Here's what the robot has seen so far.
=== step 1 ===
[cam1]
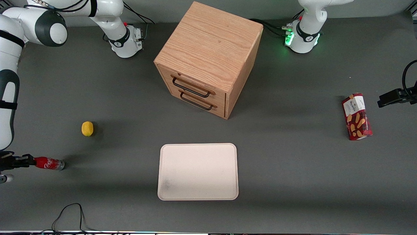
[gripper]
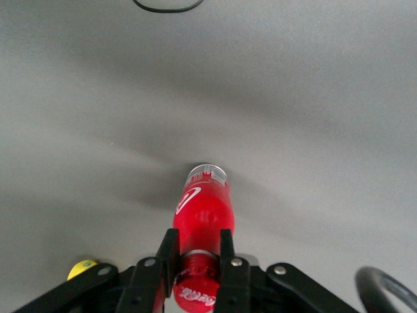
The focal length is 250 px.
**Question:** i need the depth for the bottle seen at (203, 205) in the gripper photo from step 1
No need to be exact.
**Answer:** Relative to the camera, the bottle seen at (203, 205) in the gripper photo from step 1 sits at a depth of 195 mm.

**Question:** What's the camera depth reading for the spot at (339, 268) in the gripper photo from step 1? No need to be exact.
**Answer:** The spot at (339, 268) in the gripper photo from step 1 has a depth from the camera of 349 mm.

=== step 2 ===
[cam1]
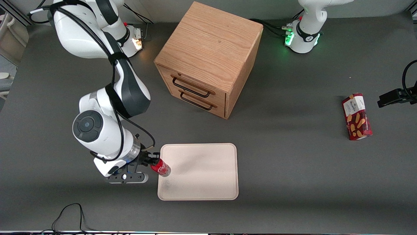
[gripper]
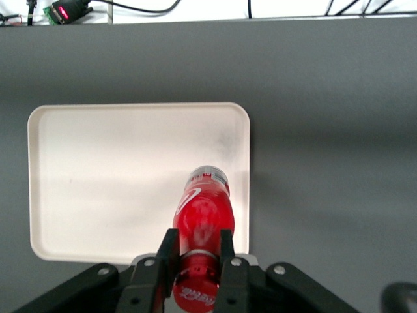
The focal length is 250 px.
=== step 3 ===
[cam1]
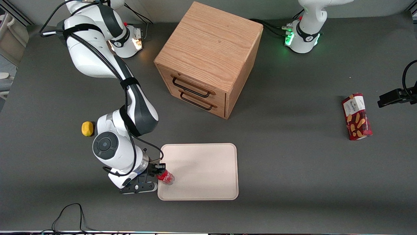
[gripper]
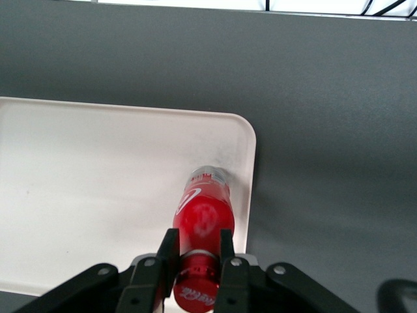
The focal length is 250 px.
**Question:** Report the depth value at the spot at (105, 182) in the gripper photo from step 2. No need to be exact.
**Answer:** The camera sees the spot at (105, 182) in the gripper photo from step 2 at a depth of 428 mm.

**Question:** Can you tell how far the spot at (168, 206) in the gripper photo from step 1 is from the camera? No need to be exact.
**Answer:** The range from the camera to the spot at (168, 206) in the gripper photo from step 1 is 330 mm.

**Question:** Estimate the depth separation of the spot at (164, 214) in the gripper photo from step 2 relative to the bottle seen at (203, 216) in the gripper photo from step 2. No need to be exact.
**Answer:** The spot at (164, 214) in the gripper photo from step 2 sits deeper in the scene than the bottle seen at (203, 216) in the gripper photo from step 2, by 245 mm.

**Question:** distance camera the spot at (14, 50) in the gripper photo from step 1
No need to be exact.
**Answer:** The range from the camera to the spot at (14, 50) in the gripper photo from step 1 is 291 mm.

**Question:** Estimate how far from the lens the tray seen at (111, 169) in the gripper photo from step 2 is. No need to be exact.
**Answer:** The tray seen at (111, 169) in the gripper photo from step 2 is at a depth of 426 mm.

